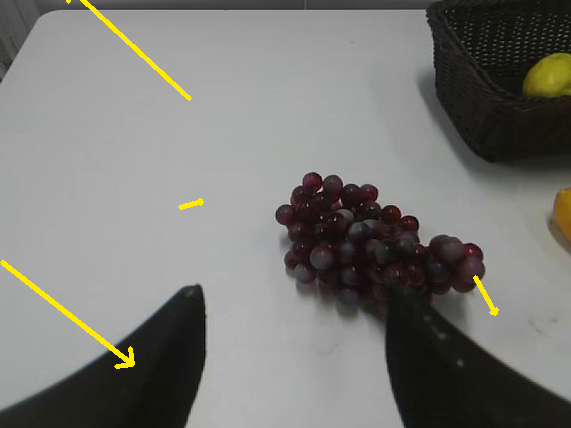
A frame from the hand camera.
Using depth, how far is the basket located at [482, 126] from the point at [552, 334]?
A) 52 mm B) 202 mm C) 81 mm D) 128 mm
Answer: B) 202 mm
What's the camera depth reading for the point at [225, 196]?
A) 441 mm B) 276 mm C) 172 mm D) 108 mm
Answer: A) 441 mm
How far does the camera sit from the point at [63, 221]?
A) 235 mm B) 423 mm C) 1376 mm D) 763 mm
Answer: B) 423 mm
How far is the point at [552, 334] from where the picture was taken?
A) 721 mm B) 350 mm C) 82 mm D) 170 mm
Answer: B) 350 mm
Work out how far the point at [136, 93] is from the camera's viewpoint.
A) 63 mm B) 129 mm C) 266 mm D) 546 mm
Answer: D) 546 mm
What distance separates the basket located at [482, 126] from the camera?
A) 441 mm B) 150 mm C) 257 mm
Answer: A) 441 mm
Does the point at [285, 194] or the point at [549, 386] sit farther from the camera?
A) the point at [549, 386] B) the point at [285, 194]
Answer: B) the point at [285, 194]
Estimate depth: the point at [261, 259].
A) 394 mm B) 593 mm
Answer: A) 394 mm
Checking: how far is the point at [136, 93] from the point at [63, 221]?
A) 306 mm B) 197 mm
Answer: B) 197 mm
